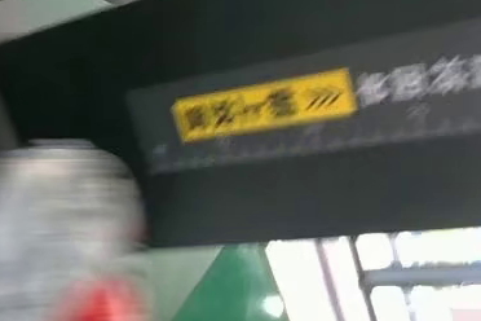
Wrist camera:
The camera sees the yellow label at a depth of 22.6 cm.
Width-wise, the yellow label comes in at 2.0 cm.
